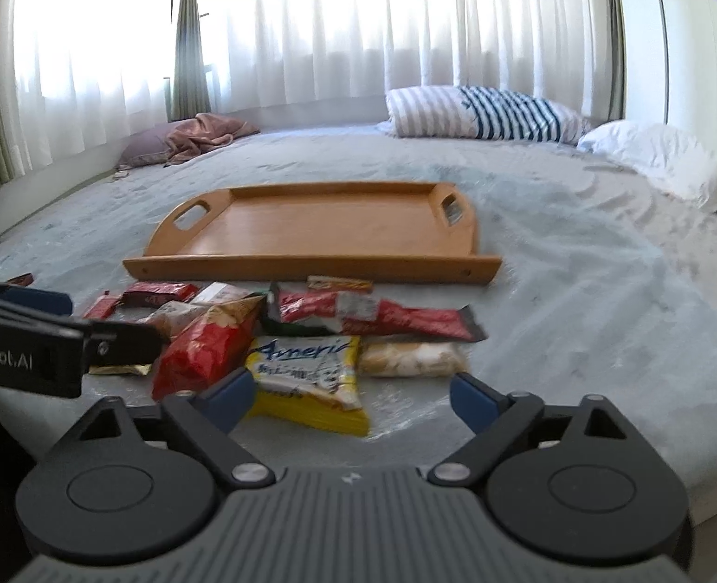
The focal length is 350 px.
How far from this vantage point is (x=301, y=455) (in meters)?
0.155

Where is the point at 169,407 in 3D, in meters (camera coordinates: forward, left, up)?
(0.076, 0.049, -0.030)

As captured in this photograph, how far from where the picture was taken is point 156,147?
1104mm

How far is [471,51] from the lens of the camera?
1.325 m

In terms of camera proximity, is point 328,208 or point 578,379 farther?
point 328,208

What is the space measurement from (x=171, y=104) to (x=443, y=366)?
1.849 m

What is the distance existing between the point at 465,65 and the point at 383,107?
1.559 ft

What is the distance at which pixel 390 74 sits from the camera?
1449 mm

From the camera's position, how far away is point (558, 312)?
0.770ft

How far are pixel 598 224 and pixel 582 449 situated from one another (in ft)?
1.500

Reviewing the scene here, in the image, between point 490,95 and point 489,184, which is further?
point 490,95

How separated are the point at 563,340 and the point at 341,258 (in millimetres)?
184

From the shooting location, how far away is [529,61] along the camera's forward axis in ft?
4.250

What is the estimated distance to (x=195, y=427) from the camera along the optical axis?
0.069 metres

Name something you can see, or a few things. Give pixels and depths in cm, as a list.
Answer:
- long red bar (403, 317): 22.0 cm

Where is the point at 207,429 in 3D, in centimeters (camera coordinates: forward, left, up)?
(7.0, 3.5, -3.2)

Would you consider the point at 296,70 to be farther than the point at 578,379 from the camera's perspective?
Yes

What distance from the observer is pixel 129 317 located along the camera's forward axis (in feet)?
0.838
